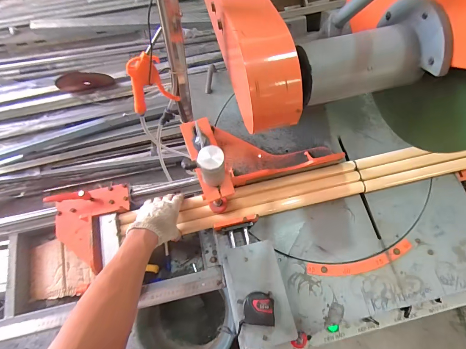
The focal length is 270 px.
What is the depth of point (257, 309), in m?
0.542
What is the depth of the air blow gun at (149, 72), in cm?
50.2
